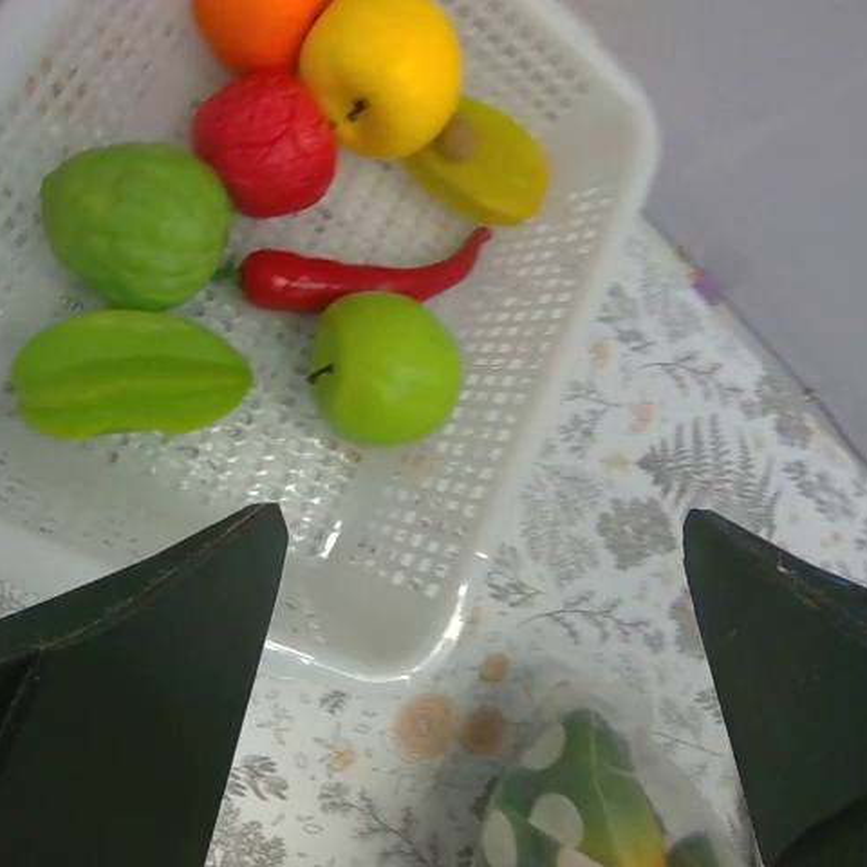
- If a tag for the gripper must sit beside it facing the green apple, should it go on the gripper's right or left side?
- left
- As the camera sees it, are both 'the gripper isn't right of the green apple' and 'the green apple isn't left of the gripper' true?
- no
